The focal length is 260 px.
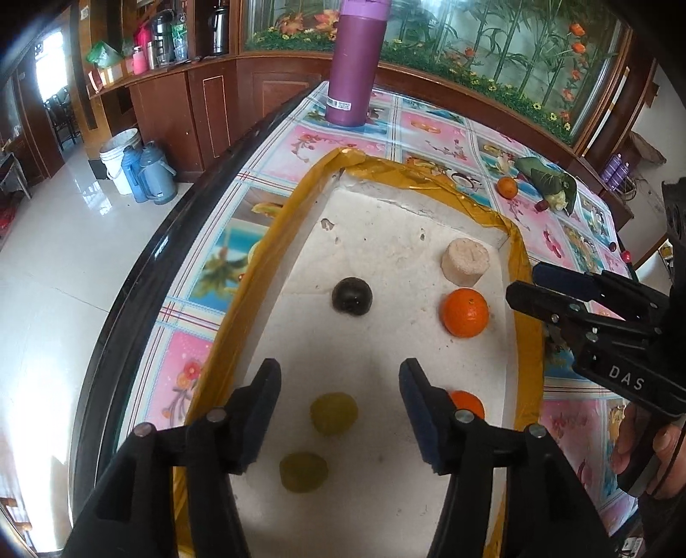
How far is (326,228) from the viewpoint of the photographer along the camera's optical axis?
0.205 meters

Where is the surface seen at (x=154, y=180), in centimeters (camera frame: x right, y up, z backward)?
(-97.3, 60.8, -104.2)

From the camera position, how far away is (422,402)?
8.6 cm

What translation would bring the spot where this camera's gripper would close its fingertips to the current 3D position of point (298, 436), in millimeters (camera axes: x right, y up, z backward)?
(-23, -45, -2)

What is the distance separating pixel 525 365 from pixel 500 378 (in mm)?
23

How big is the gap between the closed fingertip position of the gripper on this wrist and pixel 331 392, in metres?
0.029

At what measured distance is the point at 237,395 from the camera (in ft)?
0.277

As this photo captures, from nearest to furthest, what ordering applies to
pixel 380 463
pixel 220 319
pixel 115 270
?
pixel 380 463
pixel 220 319
pixel 115 270

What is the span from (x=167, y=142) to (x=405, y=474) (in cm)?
161.1

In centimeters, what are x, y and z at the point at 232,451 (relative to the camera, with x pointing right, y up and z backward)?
(-3.1, -4.6, -6.3)

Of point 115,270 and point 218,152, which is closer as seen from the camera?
point 115,270

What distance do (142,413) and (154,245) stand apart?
0.453ft

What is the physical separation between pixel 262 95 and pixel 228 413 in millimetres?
1363

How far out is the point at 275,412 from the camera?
138mm

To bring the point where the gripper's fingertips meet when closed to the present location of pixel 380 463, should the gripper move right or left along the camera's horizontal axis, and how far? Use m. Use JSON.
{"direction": "right", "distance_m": 0.024}

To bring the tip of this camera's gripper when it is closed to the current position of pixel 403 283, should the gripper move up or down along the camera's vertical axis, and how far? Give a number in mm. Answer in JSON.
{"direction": "up", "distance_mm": 44}

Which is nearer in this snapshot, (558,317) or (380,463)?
(558,317)

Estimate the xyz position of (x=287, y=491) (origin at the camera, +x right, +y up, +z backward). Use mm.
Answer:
(-29, -109, -115)

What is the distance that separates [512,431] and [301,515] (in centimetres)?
11.9

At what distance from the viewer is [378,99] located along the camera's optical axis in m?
0.380

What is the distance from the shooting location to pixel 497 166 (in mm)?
347

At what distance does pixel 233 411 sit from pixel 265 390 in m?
0.019

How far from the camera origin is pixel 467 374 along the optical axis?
16.4cm

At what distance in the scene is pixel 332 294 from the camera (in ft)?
0.553

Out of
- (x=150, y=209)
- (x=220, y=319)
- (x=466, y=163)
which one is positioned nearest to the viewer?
(x=220, y=319)

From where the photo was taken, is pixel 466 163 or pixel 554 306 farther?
pixel 466 163

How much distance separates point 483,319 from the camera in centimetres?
16.0
